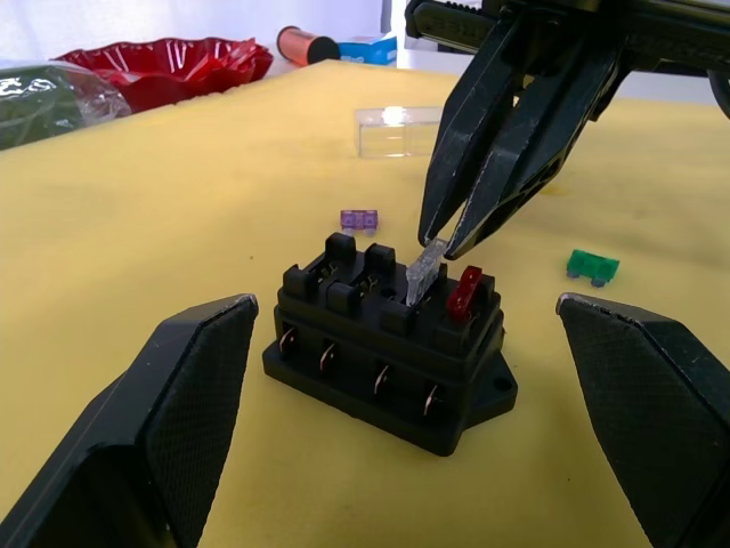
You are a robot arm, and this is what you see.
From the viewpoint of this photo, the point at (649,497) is 70 millimetres away.
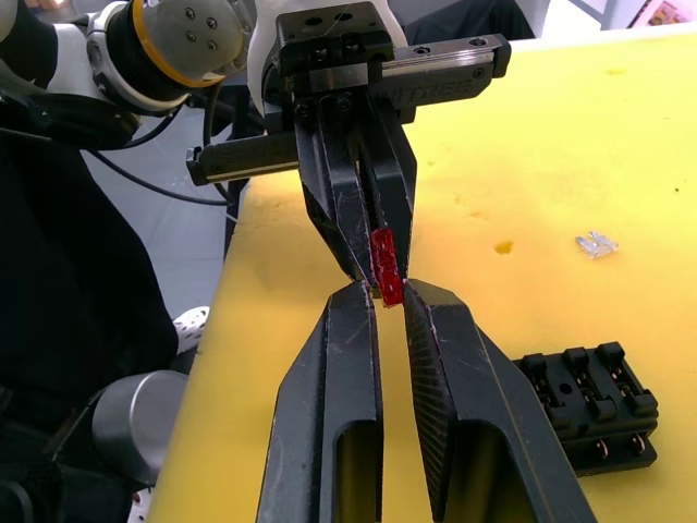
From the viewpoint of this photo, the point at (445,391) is 63 millimetres away.
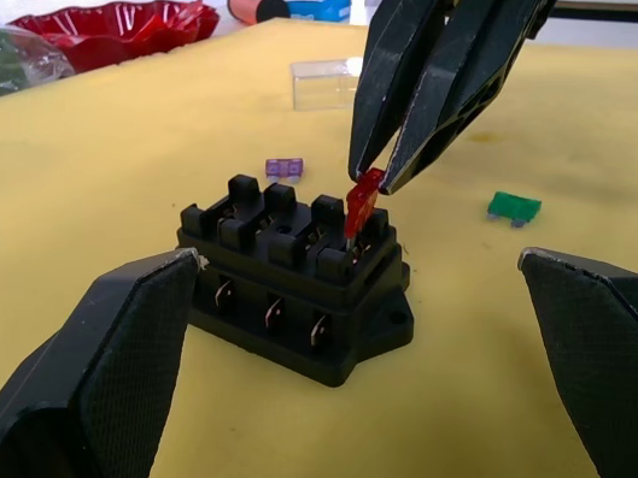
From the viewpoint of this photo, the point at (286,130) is 292 millimetres away.
